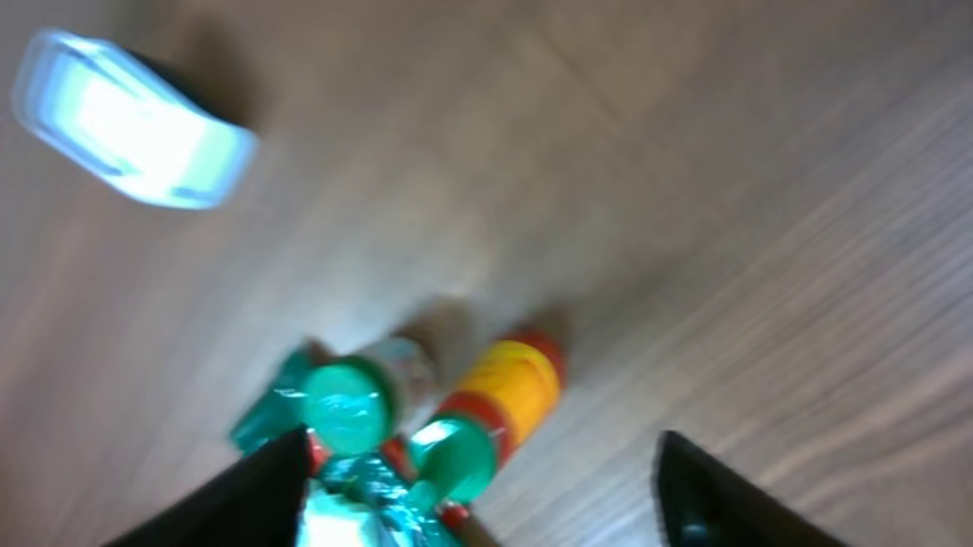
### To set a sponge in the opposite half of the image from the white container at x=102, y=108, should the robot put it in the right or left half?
right

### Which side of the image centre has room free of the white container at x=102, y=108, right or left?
right

